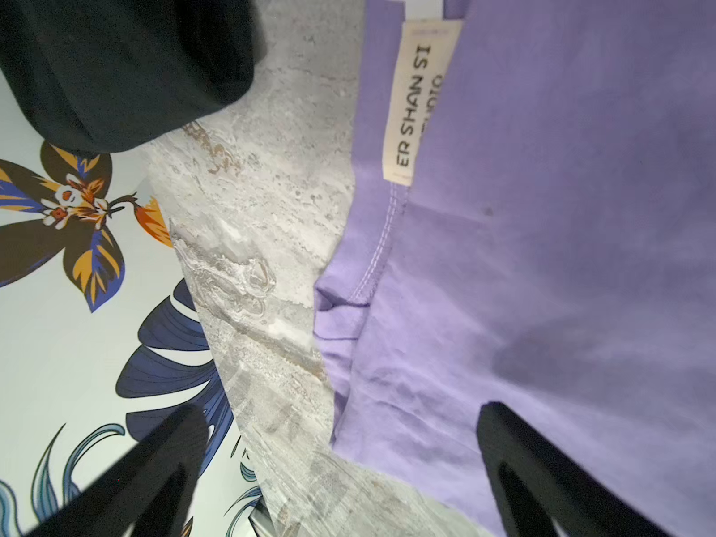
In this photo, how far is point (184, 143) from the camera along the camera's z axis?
0.156 meters

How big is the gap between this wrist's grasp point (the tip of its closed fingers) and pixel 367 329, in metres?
0.047

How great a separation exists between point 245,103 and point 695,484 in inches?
7.52

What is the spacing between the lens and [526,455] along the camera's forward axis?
0.252 feet

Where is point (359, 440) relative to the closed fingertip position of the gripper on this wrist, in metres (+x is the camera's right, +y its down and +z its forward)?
(0.005, 0.045, 0.077)

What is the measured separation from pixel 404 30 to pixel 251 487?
0.514 m

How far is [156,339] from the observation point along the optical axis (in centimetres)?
27.8

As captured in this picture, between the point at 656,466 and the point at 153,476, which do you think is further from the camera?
the point at 656,466

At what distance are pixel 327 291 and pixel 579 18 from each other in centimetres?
11.6

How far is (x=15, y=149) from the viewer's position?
17.7 centimetres

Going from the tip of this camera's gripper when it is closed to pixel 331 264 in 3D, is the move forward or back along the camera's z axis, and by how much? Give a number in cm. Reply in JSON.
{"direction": "forward", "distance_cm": 3.6}

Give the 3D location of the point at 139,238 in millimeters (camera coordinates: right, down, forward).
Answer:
(-189, -25, 248)

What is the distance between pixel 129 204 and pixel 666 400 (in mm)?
322

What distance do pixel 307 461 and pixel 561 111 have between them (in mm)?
262

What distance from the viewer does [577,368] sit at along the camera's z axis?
0.319ft

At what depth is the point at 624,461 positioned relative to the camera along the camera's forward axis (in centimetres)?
10.2

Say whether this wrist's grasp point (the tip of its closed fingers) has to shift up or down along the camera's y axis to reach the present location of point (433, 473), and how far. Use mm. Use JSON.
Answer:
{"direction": "down", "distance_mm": 46}

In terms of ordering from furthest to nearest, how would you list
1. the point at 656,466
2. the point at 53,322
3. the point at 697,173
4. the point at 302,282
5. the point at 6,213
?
the point at 53,322
the point at 6,213
the point at 302,282
the point at 656,466
the point at 697,173

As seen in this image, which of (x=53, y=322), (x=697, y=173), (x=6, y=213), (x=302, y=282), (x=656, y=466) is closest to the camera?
(x=697, y=173)

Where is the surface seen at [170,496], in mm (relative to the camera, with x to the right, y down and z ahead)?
(-50, 56, 79)

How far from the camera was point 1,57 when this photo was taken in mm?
161

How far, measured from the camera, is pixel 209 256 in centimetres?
19.4

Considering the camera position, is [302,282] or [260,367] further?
[260,367]

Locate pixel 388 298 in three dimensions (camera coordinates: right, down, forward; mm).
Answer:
(12, 11, 126)

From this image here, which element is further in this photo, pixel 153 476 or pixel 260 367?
pixel 260 367

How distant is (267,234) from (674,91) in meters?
0.142

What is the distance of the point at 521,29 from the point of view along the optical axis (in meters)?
0.069
